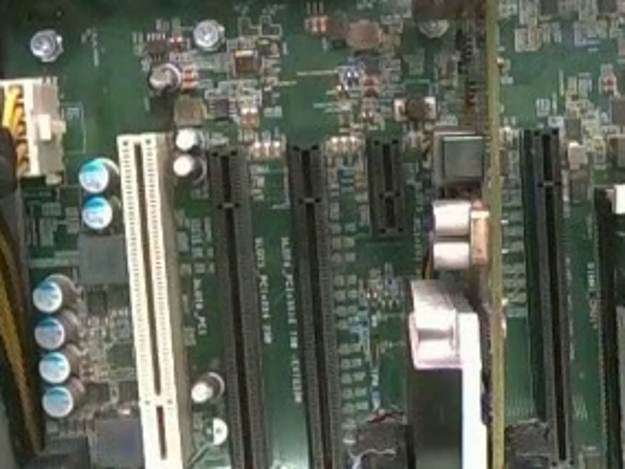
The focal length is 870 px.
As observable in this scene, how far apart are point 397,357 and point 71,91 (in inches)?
4.33

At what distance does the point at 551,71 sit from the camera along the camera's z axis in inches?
8.76

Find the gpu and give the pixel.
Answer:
[445, 355]

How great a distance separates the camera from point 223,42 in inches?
8.90

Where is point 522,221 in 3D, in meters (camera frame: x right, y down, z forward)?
(0.055, -0.003, 0.225)

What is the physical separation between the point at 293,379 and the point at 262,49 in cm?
8.7

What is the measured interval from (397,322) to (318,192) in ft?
0.133

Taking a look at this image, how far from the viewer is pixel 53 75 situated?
22.9 centimetres

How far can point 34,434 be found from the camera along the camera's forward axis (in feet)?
0.765

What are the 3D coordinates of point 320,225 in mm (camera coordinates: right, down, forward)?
(2, -2, 226)

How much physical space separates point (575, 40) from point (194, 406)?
14.0 centimetres

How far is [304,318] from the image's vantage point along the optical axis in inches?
9.08

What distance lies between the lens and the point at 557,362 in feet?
0.744

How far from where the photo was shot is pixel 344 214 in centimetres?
22.9

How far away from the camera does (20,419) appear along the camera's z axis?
0.758 feet
